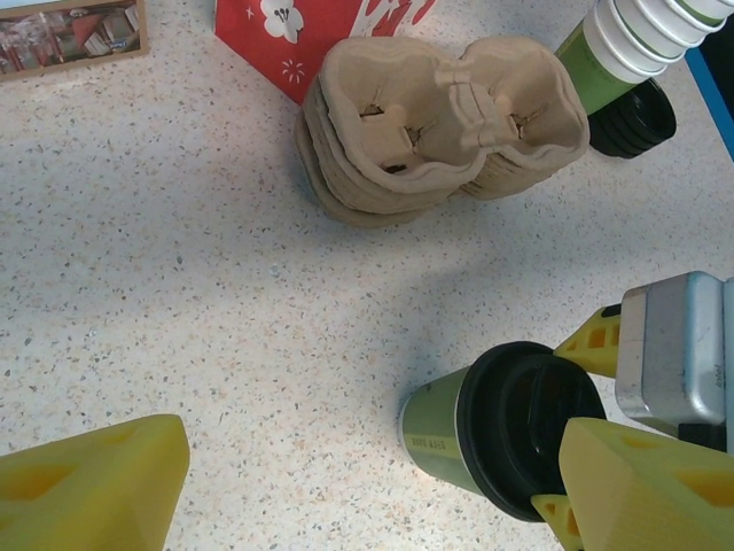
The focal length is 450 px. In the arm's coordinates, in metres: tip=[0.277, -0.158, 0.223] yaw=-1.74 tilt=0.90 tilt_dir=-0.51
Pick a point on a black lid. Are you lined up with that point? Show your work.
Black lid: pixel (521, 395)
Going straight down, the gripper lands at: (241, 440)
Offset right in the picture: about 0.110 m
Offset up in the picture: about 0.020 m
Picture right, in the arm's axes = (cos(yaw), sin(yaw)) = (cos(-1.74), sin(-1.74)) = (-0.168, -0.986)
Picture up, in the arm's axes = (-sin(yaw), cos(yaw)) = (0.986, -0.168)
Move = offset right * picture right + offset up * picture up = 0.110 * (-0.168, -0.986) + 0.020 * (0.986, -0.168) = (0.001, -0.112) m
New position = tip + move = (0.277, -0.158) + (0.001, -0.112) = (0.278, -0.270) m
Length of the move = sqrt(0.001^2 + (-0.112)^2) = 0.112 m
Lined up (within 0.02 m)? 0.112 >= 0.02, so no
